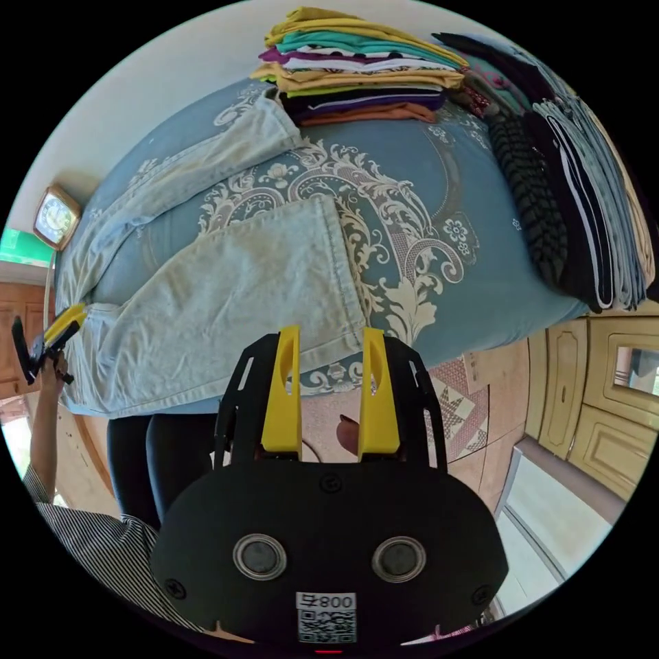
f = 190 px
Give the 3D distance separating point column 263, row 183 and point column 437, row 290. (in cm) roughly 31cm
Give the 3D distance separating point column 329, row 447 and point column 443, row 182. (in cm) roughly 104cm
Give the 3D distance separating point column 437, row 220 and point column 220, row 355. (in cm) roughly 37cm
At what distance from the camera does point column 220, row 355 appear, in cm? roughly 25cm
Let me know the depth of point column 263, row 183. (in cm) roughly 24cm
